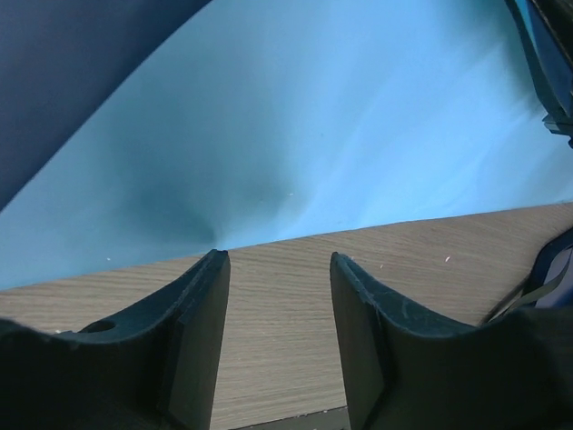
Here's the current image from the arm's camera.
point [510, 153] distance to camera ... 10.4 inches.
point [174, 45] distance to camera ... 5.1 inches.
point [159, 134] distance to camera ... 5.6 inches.
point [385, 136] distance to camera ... 7.8 inches.
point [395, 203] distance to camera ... 9.2 inches.
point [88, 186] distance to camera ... 5.5 inches.
